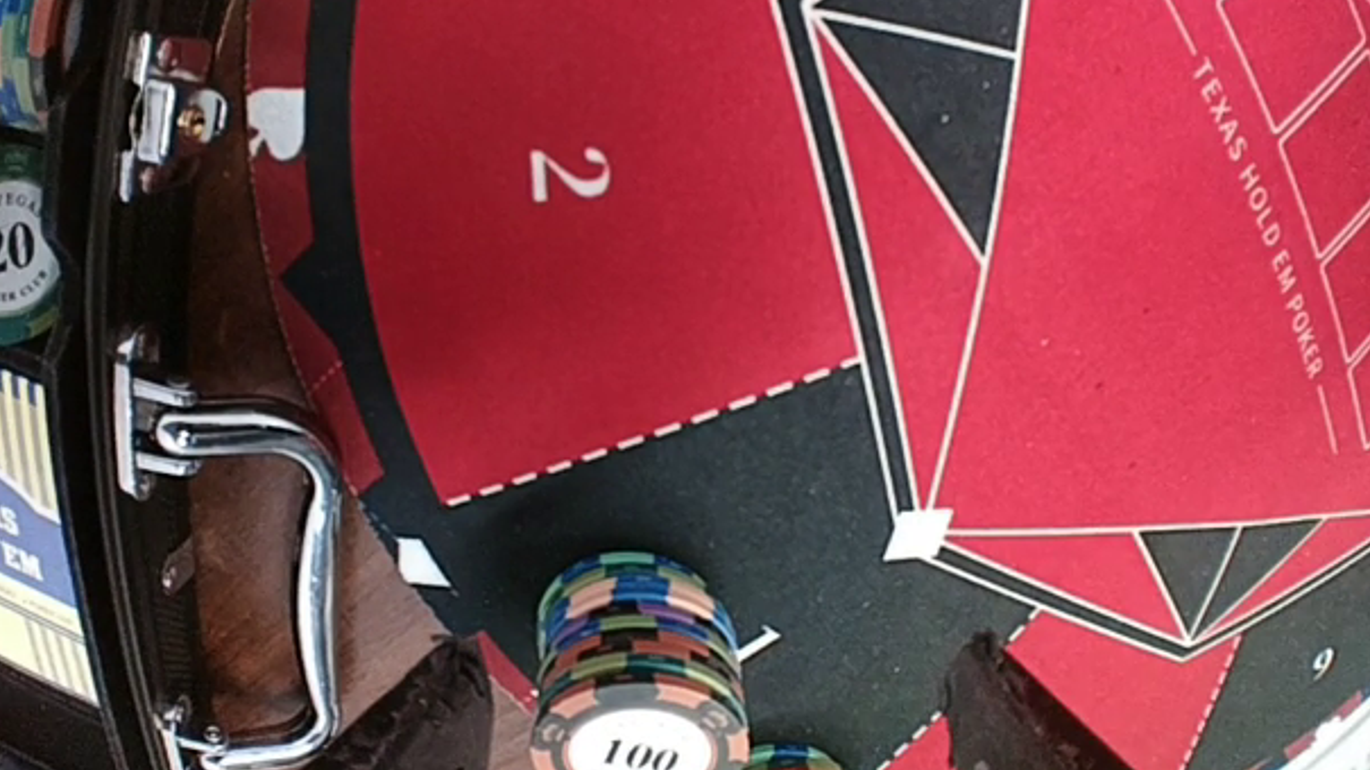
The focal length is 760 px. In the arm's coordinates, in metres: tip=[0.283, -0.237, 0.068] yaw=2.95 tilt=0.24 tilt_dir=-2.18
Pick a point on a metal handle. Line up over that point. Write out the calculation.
Metal handle: pixel (209, 431)
Where the gripper would land: (694, 497)
Error right in the image ≈ -0.089 m
Error up in the image ≈ 0.022 m
Image right, in the arm's axes = (cos(yaw), sin(yaw)) = (cos(2.95), sin(2.95)) = (-0.982, 0.190)
Image up, in the arm's axes = (-sin(yaw), cos(yaw)) = (-0.190, -0.982)
Move = error right × image right + error up × image up = -0.089 × (-0.982, 0.190) + 0.022 × (-0.190, -0.982) = (0.083, -0.039) m
New position = tip + move = (0.283, -0.237) + (0.083, -0.039) = (0.366, -0.276) m
Length of the move = √(0.083² + (-0.039)²) = 0.092 m
Lined up already (within 0.02 m)? 0.092 ≥ 0.02, so no
